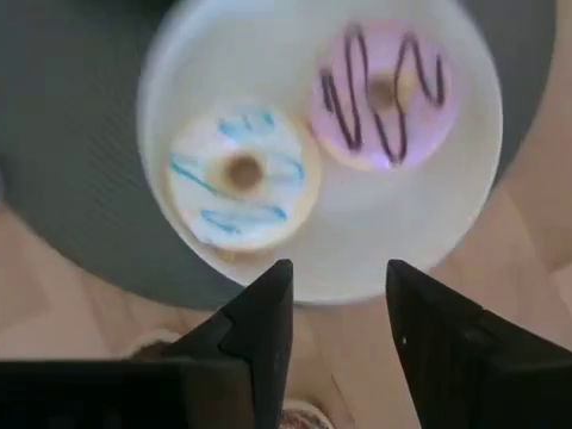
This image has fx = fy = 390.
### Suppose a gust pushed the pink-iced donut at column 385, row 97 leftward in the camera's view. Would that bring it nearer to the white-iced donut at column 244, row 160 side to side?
yes

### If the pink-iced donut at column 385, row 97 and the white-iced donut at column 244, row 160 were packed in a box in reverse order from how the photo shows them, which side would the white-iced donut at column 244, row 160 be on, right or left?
right

